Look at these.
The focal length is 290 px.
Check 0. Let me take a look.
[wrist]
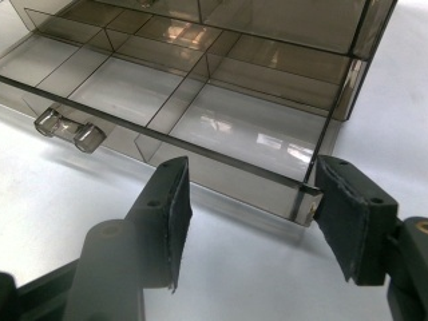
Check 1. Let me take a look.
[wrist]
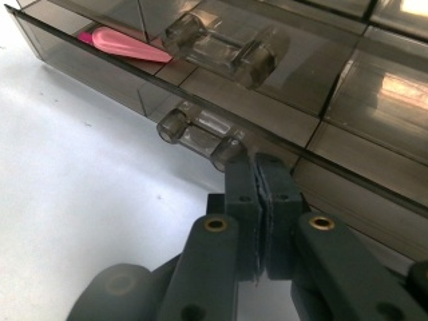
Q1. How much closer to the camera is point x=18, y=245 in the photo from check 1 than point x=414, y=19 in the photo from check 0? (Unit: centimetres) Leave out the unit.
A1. 7.8

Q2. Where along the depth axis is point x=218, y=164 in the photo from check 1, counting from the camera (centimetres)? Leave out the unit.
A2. 9.9

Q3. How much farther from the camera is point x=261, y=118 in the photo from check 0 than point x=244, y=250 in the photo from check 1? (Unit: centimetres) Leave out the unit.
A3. 8.7

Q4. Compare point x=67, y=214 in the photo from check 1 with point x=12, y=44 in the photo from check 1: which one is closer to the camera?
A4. point x=67, y=214 in the photo from check 1

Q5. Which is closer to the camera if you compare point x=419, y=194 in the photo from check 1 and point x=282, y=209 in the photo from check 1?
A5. point x=282, y=209 in the photo from check 1

